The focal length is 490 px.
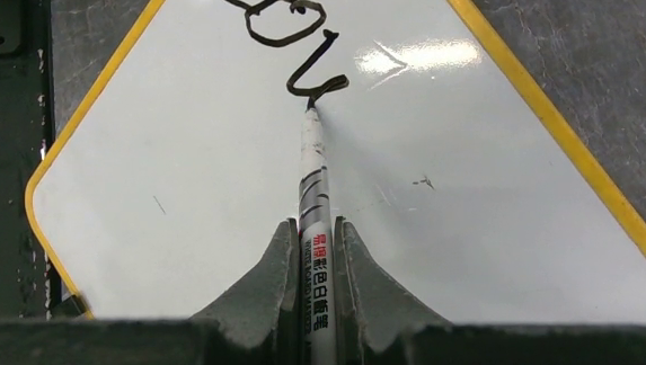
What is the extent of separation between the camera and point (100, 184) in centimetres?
26.3

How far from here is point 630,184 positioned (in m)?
0.36

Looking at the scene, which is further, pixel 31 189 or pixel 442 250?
pixel 31 189

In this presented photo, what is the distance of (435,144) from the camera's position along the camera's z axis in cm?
17.1

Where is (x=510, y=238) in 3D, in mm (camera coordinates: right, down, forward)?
(64, 19, 167)

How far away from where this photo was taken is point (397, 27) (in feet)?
0.55

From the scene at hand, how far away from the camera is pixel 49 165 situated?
0.922 feet

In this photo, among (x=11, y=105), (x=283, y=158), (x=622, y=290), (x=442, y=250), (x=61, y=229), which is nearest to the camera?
(x=622, y=290)

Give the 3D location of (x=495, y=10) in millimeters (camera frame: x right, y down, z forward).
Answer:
(134, -134, 375)

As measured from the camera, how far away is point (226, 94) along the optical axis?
0.21 m

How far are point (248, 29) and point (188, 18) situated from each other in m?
0.03

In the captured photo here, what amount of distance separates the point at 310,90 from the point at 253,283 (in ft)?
0.36

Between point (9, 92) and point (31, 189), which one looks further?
point (9, 92)

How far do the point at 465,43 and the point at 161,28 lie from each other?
5.29 inches

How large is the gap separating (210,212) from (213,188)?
1.3cm

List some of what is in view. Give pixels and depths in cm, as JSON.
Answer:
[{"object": "white marker", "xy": [315, 198], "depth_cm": 13.6}]

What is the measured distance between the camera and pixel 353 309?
0.08m

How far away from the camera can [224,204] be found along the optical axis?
0.23m
